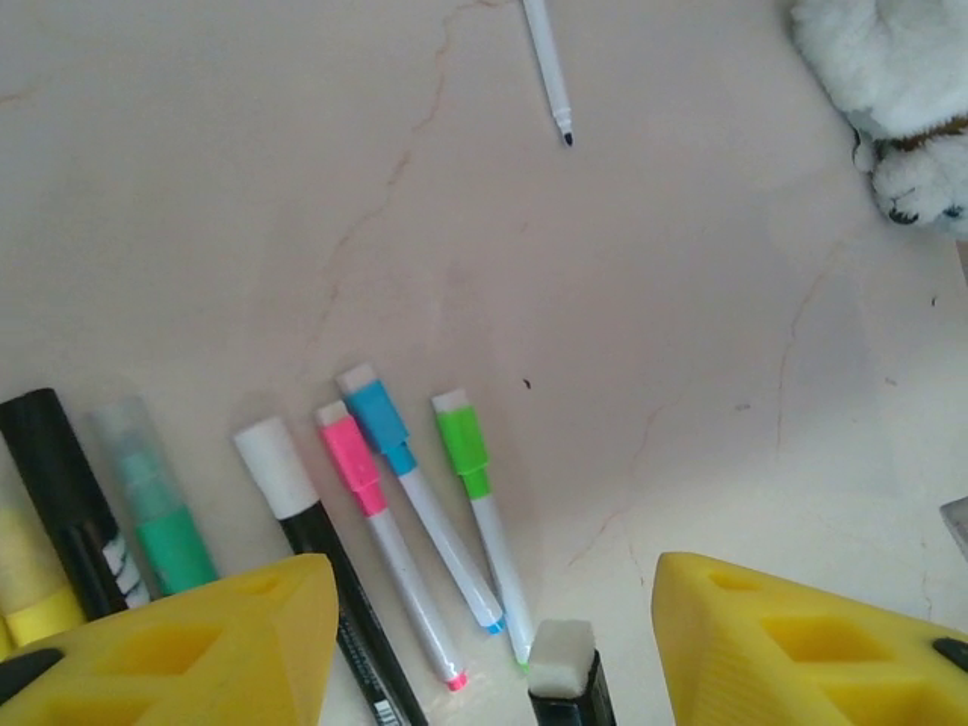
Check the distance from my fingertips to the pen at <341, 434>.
Estimated at 118 mm.
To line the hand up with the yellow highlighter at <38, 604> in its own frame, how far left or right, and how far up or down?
Move 118 mm to the left and 51 mm down.
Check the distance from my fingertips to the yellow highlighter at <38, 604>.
Estimated at 134 mm.
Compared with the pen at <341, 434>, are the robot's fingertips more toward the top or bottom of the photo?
The robot's fingertips are closer to the bottom edge than the pen at <341, 434>.
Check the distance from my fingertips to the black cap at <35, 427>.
Estimated at 138 mm.
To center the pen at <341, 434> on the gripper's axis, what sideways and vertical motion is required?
The alignment correction needed for the pen at <341, 434> in the tool frame is 51 mm to the left and 37 mm down.
